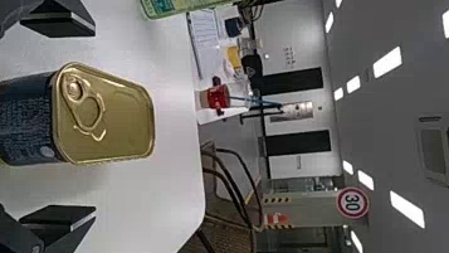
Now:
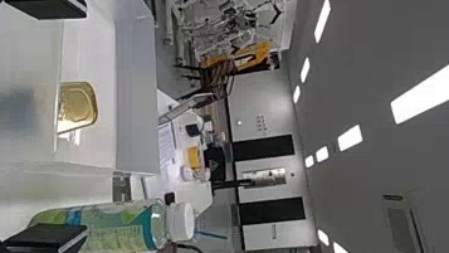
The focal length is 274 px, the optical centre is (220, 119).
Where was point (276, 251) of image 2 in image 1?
[300, 180]
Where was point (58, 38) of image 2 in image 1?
out of view
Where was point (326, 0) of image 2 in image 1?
out of view
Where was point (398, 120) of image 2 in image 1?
[448, 33]
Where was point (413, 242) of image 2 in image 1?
[445, 161]
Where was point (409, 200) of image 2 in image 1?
[447, 119]
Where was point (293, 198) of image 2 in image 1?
[319, 131]
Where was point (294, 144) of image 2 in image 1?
[323, 76]
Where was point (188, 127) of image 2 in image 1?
[227, 22]
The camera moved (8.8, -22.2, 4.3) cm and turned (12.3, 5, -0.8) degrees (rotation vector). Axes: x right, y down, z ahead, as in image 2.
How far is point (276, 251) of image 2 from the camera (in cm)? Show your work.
Same point in image 1: (300, 180)
Lens distortion: small
With the camera's turn undone = (300, 180) rotated by (-12.3, -5, 0.8) degrees = (278, 245)
Shift in y = 245 − 251 = -6 px, too small to triangulate
Depth by eye ≈ 836.0 cm
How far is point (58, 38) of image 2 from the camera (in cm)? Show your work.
Same point in image 1: out of view, so can't triangulate
Depth by eye ≈ 26.4 cm
